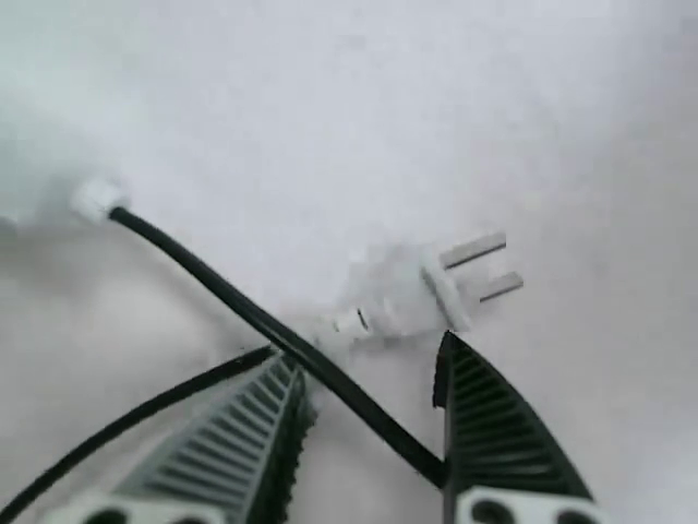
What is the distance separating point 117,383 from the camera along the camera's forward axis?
143mm

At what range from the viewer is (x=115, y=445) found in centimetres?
14.6

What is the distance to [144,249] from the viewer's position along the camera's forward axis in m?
0.139

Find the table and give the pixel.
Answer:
(328, 108)

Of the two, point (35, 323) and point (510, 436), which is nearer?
point (510, 436)

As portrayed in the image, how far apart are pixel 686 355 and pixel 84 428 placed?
0.172 meters

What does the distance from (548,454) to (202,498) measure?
60 mm

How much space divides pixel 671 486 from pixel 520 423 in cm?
8.3

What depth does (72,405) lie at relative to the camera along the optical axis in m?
0.143

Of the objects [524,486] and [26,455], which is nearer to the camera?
[524,486]

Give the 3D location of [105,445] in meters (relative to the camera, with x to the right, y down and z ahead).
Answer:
(-0.068, 0.055, 0.145)

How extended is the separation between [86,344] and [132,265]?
26mm

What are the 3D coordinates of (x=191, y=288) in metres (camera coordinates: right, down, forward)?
(-0.042, 0.009, 0.141)

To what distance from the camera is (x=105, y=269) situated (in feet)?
0.457

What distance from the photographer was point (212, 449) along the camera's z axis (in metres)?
0.091

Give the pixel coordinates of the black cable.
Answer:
[217,288]

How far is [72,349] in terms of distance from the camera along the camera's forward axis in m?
0.142

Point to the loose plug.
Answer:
(419, 295)

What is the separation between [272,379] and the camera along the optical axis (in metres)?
0.111
